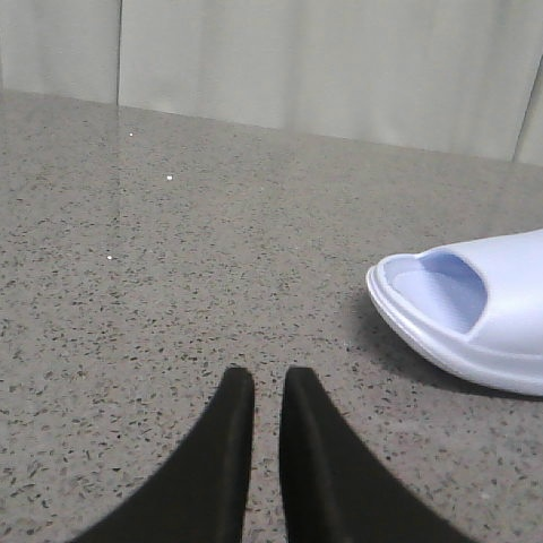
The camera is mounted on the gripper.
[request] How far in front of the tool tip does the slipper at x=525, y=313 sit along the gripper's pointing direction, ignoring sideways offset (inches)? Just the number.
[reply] 4.8
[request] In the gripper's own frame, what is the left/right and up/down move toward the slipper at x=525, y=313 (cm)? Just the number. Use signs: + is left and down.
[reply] (-11.4, 4.2)
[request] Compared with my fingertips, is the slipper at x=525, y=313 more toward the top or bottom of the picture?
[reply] top
